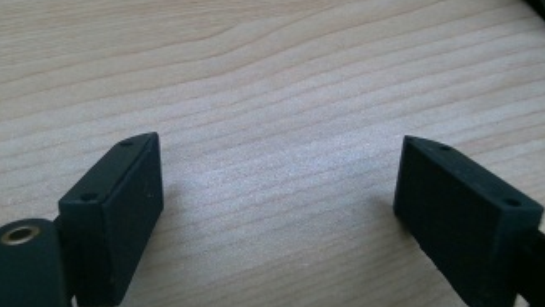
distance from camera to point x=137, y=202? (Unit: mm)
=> 76 mm.
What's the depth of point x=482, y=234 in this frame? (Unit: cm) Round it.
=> 7 cm from the camera.
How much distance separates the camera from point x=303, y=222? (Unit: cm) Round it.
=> 11 cm.
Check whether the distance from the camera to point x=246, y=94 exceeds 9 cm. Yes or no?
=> Yes.
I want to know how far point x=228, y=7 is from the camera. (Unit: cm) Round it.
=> Close to 15 cm.
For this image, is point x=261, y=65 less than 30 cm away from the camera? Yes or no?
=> Yes.
